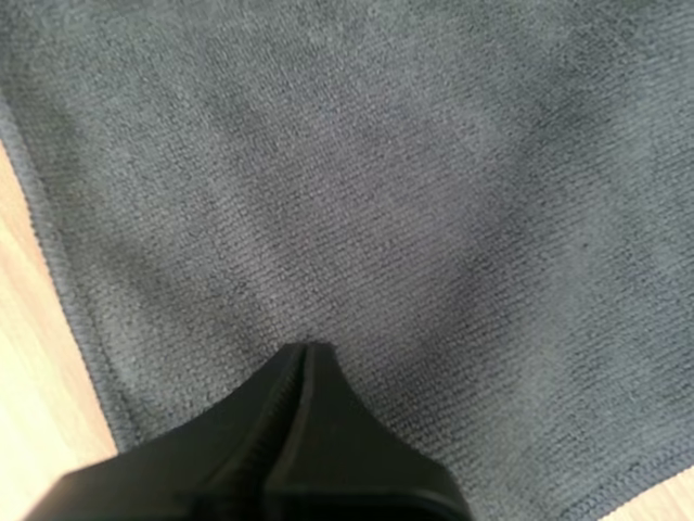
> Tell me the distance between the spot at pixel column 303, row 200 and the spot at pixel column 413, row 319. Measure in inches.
2.6 inches
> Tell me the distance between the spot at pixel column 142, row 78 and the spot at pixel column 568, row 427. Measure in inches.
8.9 inches
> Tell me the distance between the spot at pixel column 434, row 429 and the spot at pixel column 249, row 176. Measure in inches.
4.8 inches
